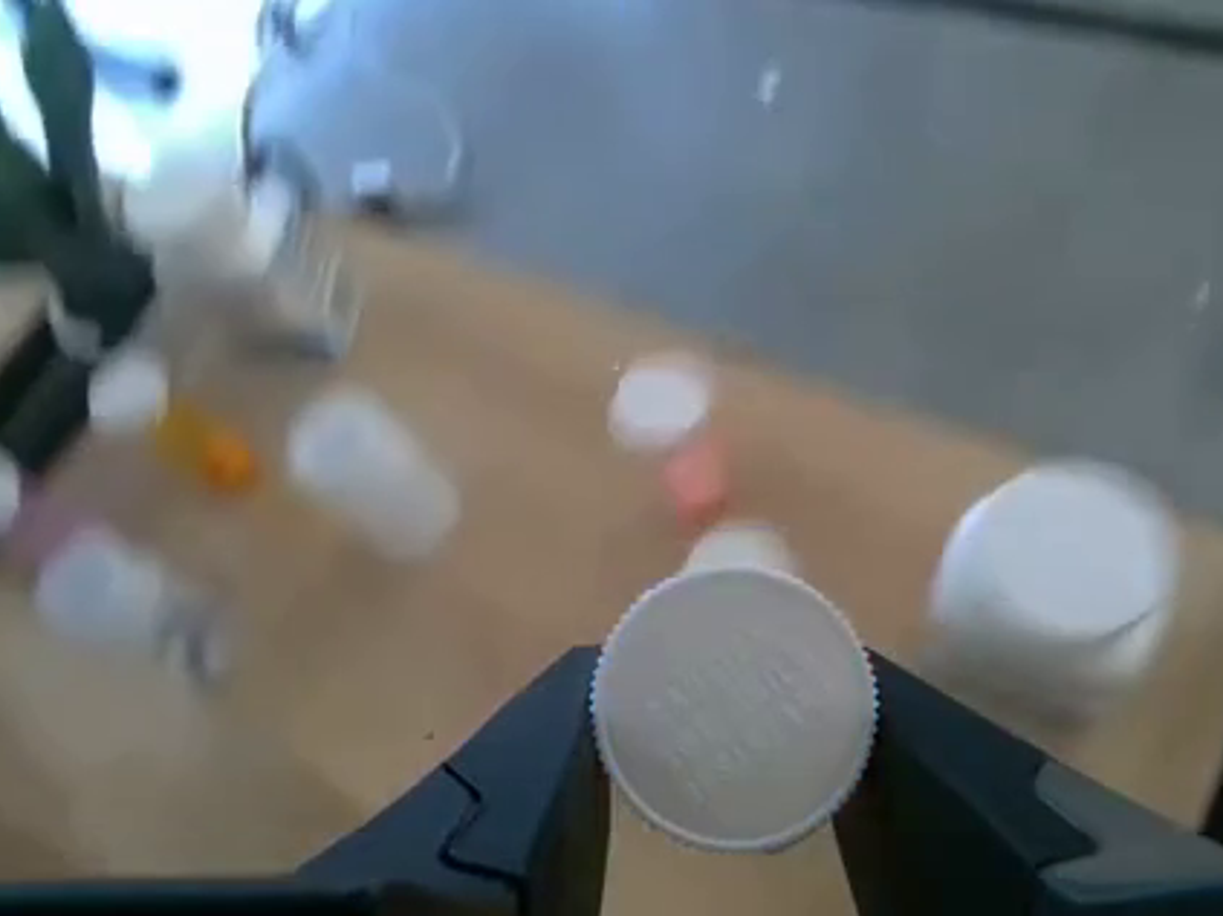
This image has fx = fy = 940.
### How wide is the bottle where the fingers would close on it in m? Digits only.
0.026

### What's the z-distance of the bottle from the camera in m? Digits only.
0.086

